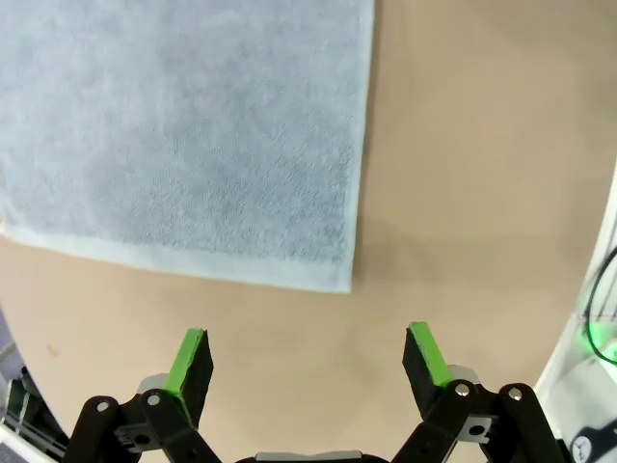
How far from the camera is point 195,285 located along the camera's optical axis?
240 mm

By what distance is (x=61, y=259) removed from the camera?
0.26m

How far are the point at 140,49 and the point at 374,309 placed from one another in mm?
228

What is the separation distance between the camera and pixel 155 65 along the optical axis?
0.608ft

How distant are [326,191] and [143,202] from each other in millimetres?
127

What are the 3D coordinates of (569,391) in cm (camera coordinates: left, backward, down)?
(-34.6, -33.6, 20.3)

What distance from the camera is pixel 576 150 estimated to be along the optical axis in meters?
0.16

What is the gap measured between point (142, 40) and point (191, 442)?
8.65 inches

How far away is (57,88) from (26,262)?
0.19 meters

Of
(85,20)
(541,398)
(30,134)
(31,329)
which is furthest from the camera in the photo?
(541,398)

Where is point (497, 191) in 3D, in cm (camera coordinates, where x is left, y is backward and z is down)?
(-11.0, -18.0, -2.7)

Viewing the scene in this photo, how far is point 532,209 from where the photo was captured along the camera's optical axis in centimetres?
17.9

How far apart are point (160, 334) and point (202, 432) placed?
13.0 cm

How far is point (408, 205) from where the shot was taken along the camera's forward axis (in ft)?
0.63

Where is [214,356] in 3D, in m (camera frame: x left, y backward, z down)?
(0.075, -0.263, 0.095)

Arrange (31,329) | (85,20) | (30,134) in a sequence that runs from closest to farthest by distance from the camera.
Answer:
1. (85,20)
2. (30,134)
3. (31,329)

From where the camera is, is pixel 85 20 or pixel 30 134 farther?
pixel 30 134

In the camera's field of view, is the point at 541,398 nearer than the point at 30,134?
No

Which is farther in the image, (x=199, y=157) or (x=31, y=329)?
(x=31, y=329)

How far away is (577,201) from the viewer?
17.1 centimetres

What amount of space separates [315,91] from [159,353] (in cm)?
24.6

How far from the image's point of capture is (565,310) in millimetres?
198

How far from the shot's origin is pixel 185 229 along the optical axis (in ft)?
0.73
